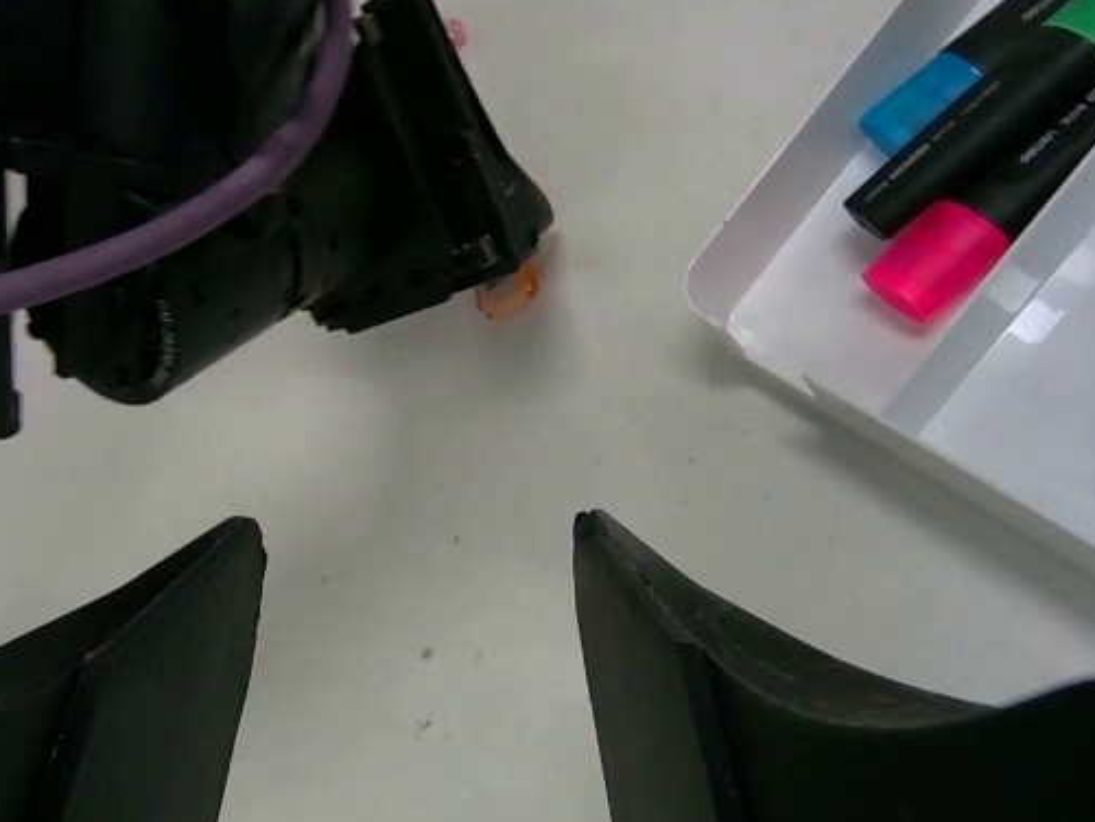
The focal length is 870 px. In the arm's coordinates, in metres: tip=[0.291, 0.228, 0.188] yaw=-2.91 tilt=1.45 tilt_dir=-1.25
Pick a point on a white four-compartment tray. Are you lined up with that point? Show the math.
White four-compartment tray: pixel (1004, 401)
Going straight down, the gripper lands at: (753, 703)
Gap right in the picture ≈ 0.091 m
Gap up in the picture ≈ 0.070 m
Picture right, in the arm's axes = (cos(yaw), sin(yaw)) = (cos(-2.91), sin(-2.91)) = (-0.973, -0.230)
Picture up, in the arm's axes = (-sin(yaw), cos(yaw)) = (0.230, -0.973)
Move = gap right × picture right + gap up × picture up = 0.091 × (-0.973, -0.230) + 0.070 × (0.230, -0.973) = (-0.072, -0.089) m
Goal = tip + move = (0.291, 0.228) + (-0.072, -0.089) = (0.219, 0.139) m
Length of the move = √((-0.072)² + (-0.089)²) = 0.114 m
Lined up (within 0.02 m)? 0.114 ≥ 0.02, so no
